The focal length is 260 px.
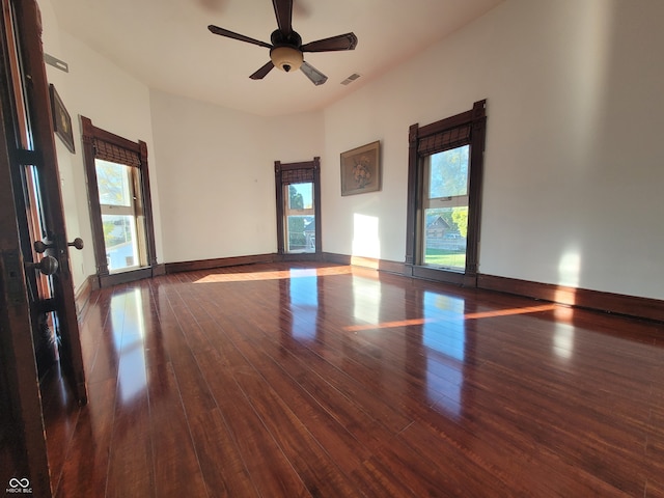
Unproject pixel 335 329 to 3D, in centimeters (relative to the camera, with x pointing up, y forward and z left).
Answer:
(-69, 228, -3)

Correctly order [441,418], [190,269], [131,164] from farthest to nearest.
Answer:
[190,269], [131,164], [441,418]

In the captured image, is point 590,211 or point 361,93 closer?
point 590,211

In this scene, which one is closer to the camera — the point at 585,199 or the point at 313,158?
the point at 585,199

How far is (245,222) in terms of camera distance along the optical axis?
5902 mm

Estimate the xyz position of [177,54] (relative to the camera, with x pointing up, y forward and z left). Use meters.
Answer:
(2.76, 3.74, 2.18)

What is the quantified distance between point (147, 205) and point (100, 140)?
45.8 inches

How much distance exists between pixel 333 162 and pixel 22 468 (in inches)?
222

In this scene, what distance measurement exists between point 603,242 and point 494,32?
2.68 meters

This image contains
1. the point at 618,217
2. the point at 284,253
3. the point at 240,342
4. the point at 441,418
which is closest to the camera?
the point at 441,418

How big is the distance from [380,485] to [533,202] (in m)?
3.27

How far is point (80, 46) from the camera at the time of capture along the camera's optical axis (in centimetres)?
350

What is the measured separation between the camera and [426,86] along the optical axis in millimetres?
3914

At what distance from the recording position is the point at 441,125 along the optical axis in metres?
3.76

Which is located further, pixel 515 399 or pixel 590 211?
pixel 590 211

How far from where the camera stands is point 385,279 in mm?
4254

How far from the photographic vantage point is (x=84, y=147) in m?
3.56

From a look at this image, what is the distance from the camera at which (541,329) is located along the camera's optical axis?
2.23 metres

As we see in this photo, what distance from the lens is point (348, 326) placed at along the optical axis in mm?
2346

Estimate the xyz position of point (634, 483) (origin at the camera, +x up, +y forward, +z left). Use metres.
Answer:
(-0.82, 0.92, -1.05)

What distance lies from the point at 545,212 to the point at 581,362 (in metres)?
1.83

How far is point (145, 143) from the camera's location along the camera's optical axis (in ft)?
15.0

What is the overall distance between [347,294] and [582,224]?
8.51ft
